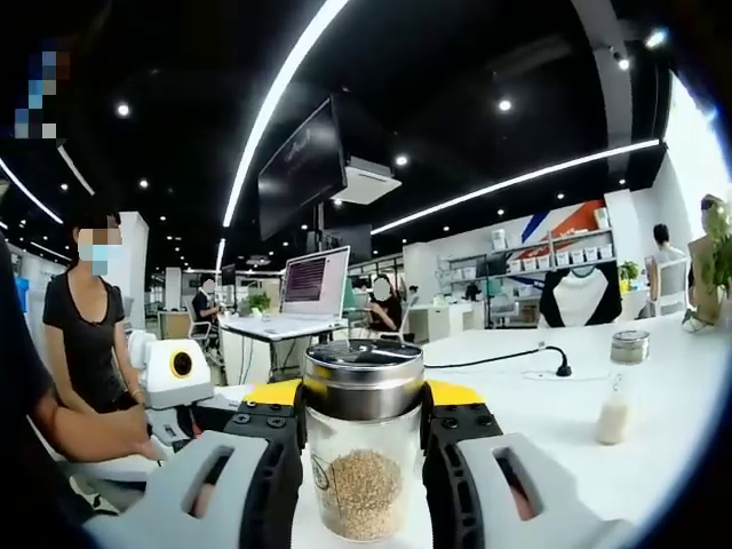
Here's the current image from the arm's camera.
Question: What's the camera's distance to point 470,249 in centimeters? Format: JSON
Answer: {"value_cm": 526}

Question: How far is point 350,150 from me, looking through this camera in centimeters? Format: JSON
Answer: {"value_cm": 307}

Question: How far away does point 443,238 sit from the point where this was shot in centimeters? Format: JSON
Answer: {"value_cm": 569}

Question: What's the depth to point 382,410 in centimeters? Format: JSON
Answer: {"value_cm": 8}

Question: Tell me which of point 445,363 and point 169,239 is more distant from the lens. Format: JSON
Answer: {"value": "point 169,239"}

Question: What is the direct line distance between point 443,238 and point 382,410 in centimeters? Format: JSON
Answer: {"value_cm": 601}

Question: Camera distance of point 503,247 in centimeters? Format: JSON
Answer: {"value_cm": 456}

